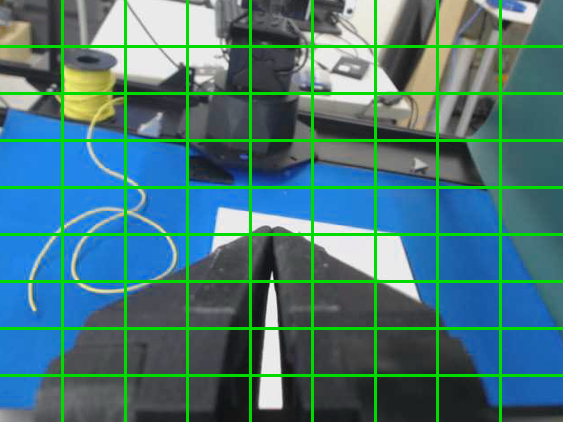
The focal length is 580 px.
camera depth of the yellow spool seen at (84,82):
30.6 in
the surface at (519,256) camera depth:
28.1 in
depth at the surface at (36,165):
26.6 in
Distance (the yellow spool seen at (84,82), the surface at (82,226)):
10.7 in
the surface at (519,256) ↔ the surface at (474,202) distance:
5.0 in
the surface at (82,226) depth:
23.4 in
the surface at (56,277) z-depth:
20.7 in
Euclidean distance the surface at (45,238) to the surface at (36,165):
5.7 in
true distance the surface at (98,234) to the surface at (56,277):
3.0 in
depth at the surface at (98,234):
23.2 in
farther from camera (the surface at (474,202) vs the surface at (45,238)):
the surface at (474,202)
